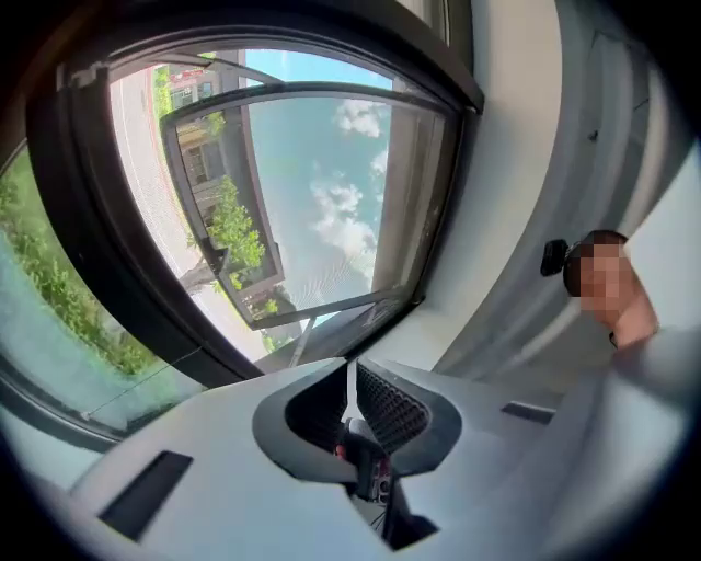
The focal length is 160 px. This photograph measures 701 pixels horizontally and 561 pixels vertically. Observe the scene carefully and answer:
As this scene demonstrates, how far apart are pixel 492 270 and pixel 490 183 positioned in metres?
0.307

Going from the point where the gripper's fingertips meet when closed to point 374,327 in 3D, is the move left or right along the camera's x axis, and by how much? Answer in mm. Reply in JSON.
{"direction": "right", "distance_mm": 105}

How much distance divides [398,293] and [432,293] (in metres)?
0.179

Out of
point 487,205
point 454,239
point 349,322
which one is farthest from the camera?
point 349,322

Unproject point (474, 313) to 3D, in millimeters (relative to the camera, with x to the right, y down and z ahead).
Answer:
(565, 160, 629)

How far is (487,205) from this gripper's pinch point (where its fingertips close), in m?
0.636

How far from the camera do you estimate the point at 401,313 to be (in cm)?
79.6

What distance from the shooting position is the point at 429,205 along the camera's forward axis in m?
0.509

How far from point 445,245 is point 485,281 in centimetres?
21.7

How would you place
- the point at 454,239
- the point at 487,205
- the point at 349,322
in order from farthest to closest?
the point at 349,322
the point at 454,239
the point at 487,205

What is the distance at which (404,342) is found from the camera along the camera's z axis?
2.265 ft

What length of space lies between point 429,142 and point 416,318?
735 millimetres

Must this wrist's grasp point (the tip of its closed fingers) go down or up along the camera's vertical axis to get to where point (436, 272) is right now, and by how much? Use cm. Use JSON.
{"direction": "up", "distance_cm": 8.2}

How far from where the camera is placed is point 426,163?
424 millimetres

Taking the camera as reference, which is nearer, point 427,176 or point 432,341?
point 427,176

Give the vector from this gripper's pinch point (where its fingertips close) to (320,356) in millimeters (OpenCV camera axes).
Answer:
(-118, 252, 495)

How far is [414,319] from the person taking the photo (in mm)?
785

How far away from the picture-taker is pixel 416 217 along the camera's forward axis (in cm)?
55.4

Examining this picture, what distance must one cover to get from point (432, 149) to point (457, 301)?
2.053 ft

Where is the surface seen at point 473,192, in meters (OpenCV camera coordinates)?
(0.431, -0.297, 0.453)

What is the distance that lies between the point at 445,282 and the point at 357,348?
1.623ft

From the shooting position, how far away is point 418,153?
39.9 centimetres

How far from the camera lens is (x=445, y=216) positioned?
57.3cm

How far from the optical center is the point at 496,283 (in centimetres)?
53.3

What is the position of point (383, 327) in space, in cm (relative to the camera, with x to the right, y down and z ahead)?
(16.3, 22.6, 74.0)

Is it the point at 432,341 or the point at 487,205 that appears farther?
the point at 432,341

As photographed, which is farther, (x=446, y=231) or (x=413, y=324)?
(x=413, y=324)
